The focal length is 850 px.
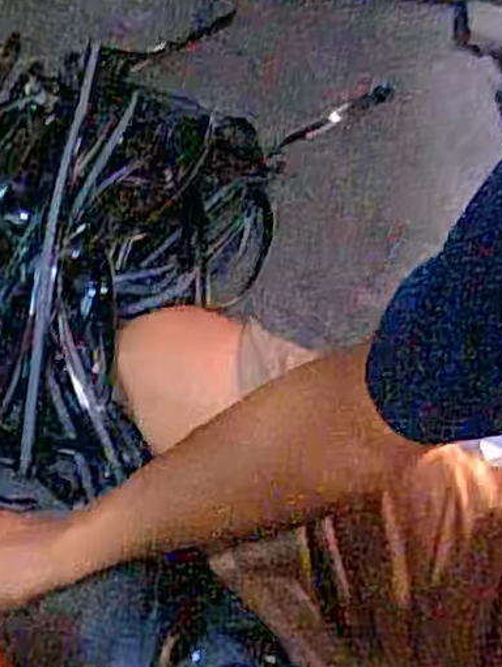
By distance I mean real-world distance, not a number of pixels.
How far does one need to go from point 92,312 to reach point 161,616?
0.820 feet

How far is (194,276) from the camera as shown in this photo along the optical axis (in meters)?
0.75

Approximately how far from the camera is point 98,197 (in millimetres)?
729

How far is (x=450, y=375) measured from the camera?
37.7cm

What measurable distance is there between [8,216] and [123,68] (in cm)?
22.4

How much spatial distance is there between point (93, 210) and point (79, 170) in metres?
0.04

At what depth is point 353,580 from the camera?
0.55 meters

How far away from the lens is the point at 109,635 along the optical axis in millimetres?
648

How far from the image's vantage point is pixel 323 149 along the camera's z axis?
84.7 cm

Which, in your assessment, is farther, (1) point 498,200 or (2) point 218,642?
(2) point 218,642

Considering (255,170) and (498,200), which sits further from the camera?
(255,170)

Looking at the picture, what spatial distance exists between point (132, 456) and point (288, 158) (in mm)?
336

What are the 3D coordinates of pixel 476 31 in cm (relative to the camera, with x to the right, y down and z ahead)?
(23.9, -32.2, 91.6)

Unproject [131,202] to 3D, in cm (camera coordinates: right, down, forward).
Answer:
(-10.6, -11.6, 74.3)

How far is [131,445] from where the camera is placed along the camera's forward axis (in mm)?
682

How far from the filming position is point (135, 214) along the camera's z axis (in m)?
0.74

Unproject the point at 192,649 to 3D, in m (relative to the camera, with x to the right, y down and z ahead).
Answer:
(-0.045, 0.238, 0.646)

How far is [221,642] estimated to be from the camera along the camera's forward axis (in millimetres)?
646

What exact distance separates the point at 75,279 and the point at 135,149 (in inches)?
5.42

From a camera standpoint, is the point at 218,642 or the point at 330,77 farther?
the point at 330,77

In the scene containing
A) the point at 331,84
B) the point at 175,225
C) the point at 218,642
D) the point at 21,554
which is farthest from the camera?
the point at 331,84

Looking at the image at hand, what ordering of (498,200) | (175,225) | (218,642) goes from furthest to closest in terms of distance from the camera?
1. (175,225)
2. (218,642)
3. (498,200)

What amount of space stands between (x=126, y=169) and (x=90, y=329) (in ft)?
0.49
